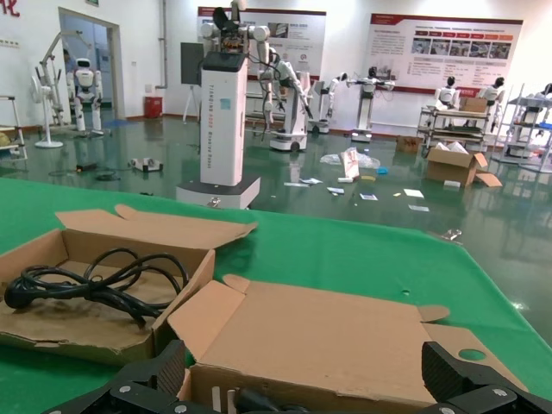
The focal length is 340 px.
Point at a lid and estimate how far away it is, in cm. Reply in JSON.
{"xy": [161, 228], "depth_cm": 60.4}
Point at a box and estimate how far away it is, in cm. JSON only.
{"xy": [79, 328], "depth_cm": 38.7}
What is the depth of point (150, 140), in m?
5.452
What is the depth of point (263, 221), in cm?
73.7
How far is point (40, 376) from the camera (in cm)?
32.5
